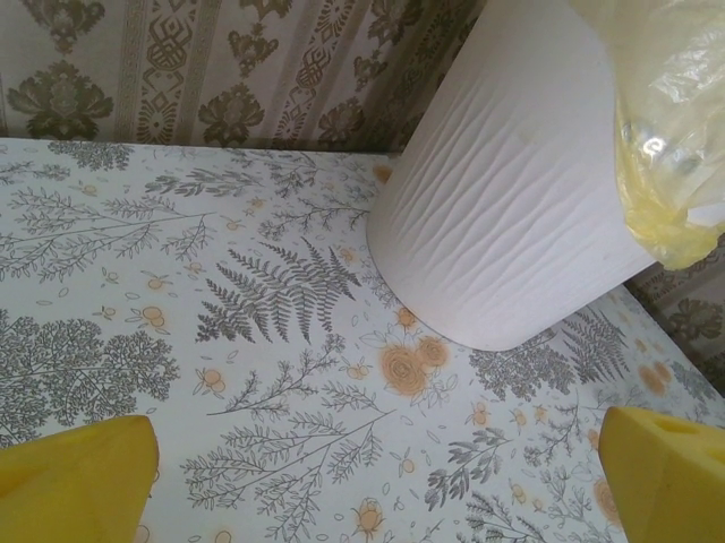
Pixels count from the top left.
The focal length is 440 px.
To bring the yellow liner at (x=668, y=136) within the gripper's grasp, should the gripper travel toward the camera image's left side? Answer: no
Hit the yellow liner at (x=668, y=136) sideways toward the nearest side edge of the frame. Which way is that, left or right? Answer: right
